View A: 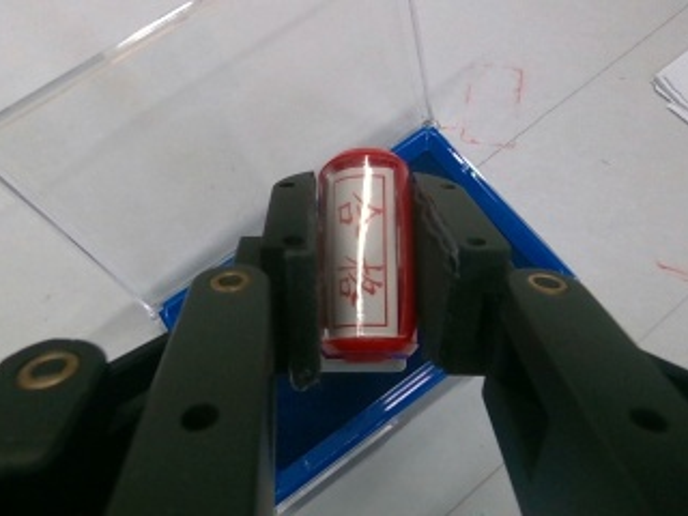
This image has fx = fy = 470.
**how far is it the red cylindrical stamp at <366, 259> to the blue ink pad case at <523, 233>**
about 9.6 centimetres

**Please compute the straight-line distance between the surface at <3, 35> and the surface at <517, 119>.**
about 27.1 centimetres

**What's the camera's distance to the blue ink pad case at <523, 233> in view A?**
about 17.5 centimetres

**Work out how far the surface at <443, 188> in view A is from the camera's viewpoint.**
about 10.7 centimetres

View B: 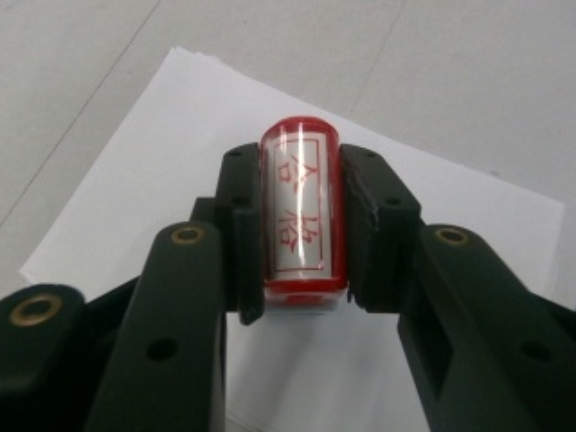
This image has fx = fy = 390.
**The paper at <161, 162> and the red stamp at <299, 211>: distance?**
about 6.4 centimetres

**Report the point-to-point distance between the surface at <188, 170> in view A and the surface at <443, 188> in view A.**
about 14.3 centimetres

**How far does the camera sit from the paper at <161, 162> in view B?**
about 13.9 centimetres

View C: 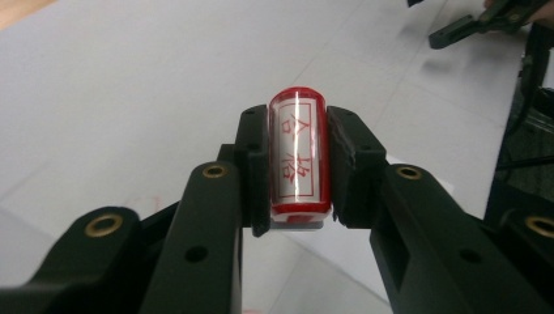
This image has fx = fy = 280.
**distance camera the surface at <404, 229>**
about 6.6 centimetres

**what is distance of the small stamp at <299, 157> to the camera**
about 10.2 centimetres

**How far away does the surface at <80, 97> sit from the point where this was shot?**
about 26.8 centimetres

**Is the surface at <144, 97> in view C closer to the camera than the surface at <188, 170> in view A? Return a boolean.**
false

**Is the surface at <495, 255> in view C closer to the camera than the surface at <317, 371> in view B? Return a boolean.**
true

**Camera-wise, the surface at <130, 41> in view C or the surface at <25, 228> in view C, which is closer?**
the surface at <25, 228> in view C

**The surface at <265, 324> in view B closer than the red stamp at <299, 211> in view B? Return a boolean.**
false

